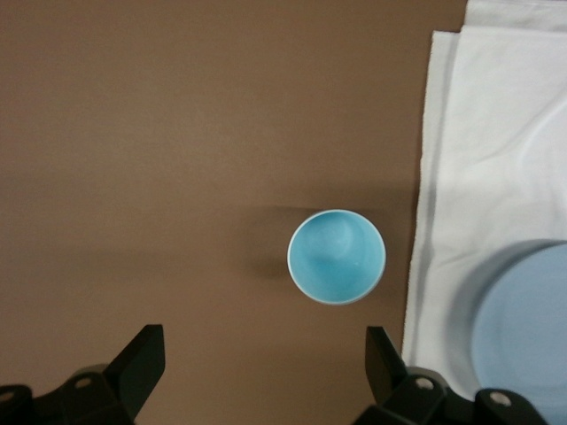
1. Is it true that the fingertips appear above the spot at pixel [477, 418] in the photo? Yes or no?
yes
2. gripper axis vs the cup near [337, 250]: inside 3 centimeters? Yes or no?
no
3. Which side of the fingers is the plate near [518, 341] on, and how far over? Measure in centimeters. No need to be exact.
right: 25 centimeters
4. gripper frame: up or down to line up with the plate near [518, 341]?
down
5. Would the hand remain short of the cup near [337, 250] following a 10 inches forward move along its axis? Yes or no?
no
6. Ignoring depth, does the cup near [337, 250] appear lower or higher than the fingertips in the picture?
higher
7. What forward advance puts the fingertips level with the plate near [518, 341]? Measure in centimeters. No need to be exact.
18 centimeters
